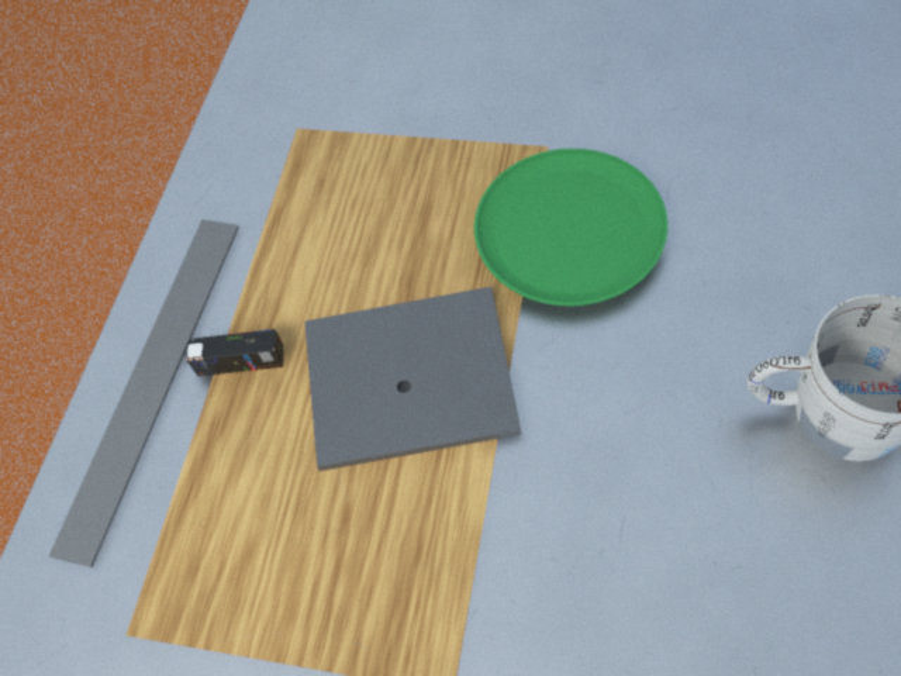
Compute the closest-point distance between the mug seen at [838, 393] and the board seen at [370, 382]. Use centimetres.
15.5
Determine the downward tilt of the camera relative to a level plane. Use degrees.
60
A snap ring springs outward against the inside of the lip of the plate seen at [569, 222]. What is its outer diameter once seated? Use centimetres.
14.5
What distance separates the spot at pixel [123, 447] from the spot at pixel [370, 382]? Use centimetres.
18.9
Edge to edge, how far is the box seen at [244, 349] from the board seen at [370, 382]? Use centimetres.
1.9
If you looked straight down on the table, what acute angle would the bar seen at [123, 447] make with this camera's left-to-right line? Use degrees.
76
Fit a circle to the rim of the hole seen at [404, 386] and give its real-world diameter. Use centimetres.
1.1
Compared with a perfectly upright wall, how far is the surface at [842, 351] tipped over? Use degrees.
7
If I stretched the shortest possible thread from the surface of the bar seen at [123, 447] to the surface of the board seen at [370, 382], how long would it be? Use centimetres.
8.8
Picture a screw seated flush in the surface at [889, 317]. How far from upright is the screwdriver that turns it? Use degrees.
89
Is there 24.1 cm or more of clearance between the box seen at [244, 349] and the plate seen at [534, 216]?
no
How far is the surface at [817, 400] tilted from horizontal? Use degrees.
88
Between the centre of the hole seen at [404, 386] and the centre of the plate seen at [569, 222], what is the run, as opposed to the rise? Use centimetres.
18.6
